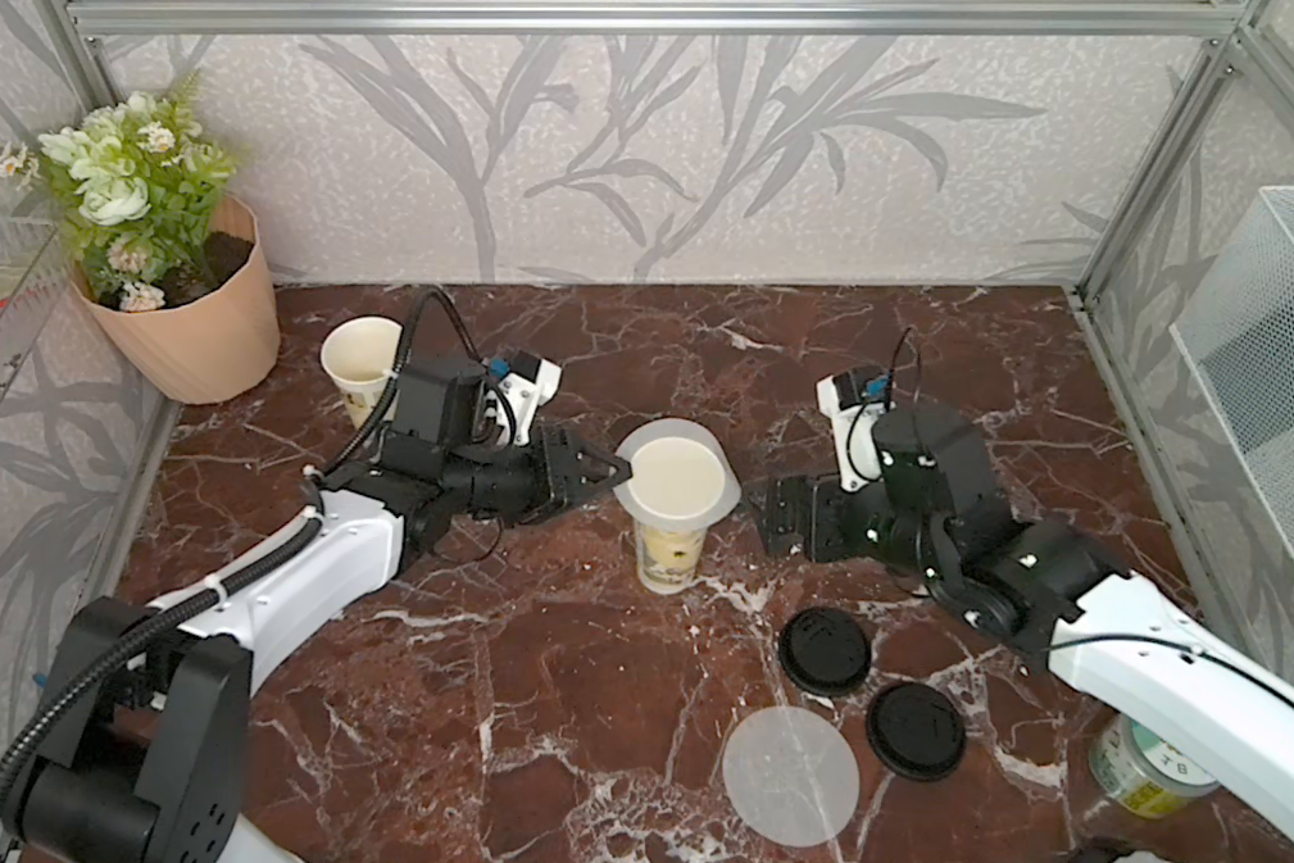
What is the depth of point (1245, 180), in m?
0.998
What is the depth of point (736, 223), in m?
1.209
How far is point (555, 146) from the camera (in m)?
1.113
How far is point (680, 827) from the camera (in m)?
0.821
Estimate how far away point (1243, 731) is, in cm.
46.7
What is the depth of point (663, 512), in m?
0.824
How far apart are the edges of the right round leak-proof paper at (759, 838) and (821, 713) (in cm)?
12.3
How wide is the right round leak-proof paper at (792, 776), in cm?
11.8
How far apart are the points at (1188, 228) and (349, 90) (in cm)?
97.1
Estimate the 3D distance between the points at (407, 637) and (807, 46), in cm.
74.5
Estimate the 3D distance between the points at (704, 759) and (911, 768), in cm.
18.3
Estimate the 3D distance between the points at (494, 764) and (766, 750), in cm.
24.7
